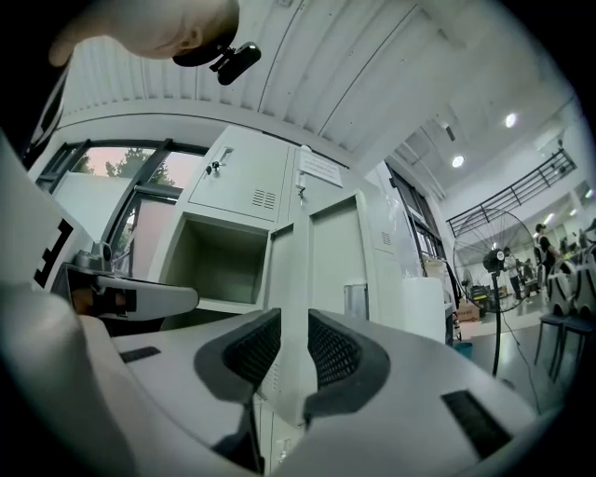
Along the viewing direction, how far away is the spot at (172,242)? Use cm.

Approx. 27.5 centimetres

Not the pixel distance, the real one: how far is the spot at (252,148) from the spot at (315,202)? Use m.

Approx. 0.322 metres

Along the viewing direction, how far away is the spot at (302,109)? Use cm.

Approx. 113.8 centimetres

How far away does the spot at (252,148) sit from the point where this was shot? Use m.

Approx. 0.475 metres

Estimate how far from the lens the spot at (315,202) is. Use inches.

Approx. 19.3 inches

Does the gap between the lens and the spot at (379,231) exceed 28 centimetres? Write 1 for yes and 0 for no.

1

